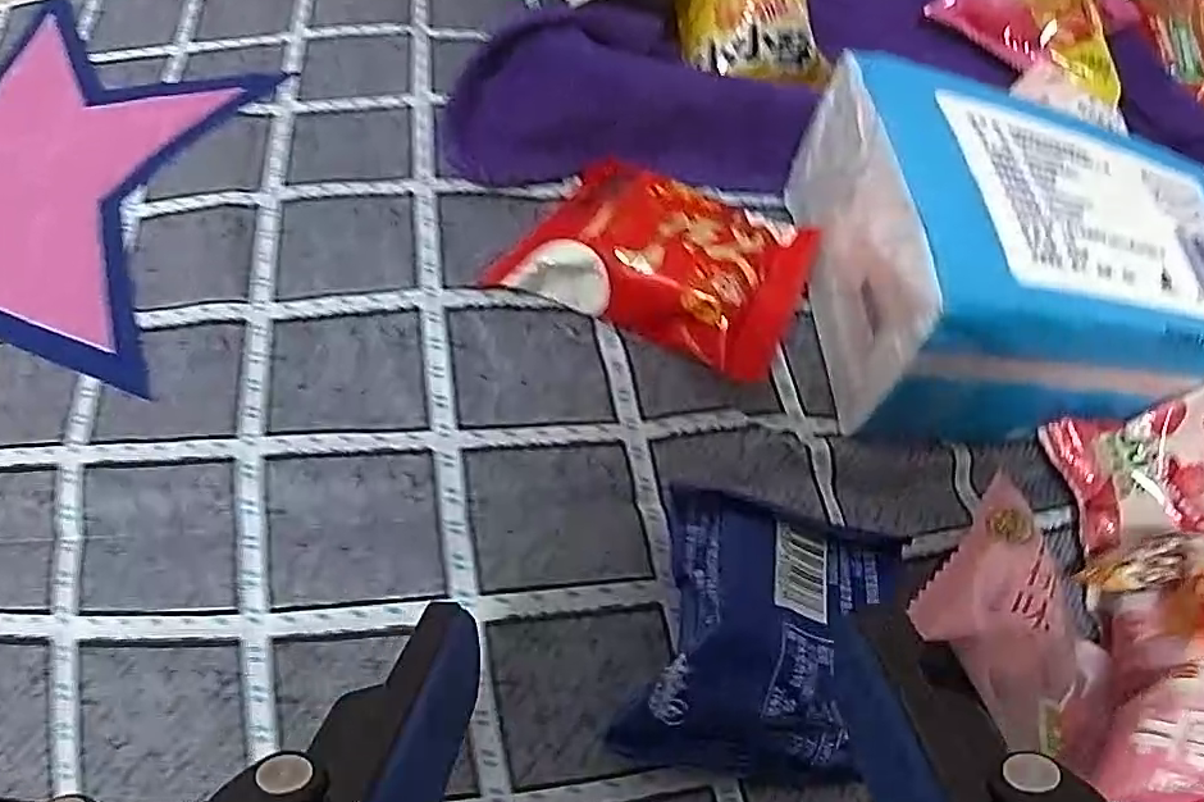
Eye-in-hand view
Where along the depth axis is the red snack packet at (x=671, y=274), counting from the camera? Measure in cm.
Roughly 17.8 centimetres.
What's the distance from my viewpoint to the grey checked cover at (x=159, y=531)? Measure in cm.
Roughly 13.7 centimetres from the viewpoint.
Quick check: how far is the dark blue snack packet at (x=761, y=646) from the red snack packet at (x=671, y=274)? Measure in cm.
About 8.6 centimetres, straight-line.
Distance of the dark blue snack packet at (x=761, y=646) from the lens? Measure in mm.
137 millimetres.
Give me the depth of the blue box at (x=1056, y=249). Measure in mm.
I'd say 164 millimetres.
